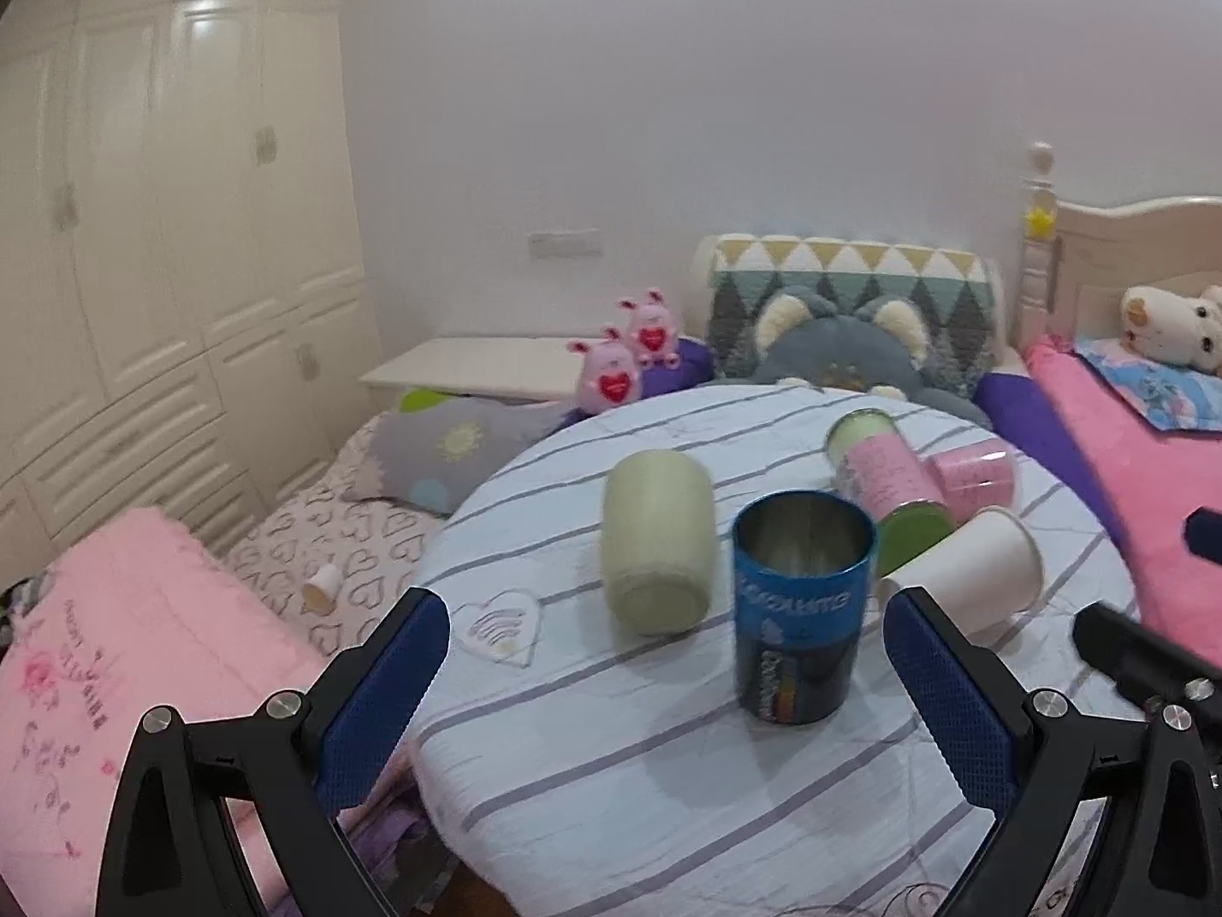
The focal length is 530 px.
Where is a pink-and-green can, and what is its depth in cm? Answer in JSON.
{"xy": [889, 490], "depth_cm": 31.9}
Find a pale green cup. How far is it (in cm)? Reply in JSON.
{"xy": [658, 562], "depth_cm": 28.0}
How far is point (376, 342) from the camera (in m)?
1.915
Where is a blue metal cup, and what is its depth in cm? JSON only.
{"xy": [799, 610], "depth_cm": 20.0}
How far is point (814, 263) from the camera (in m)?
1.117
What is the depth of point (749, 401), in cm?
57.7
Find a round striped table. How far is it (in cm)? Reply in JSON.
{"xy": [658, 802], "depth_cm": 20.5}
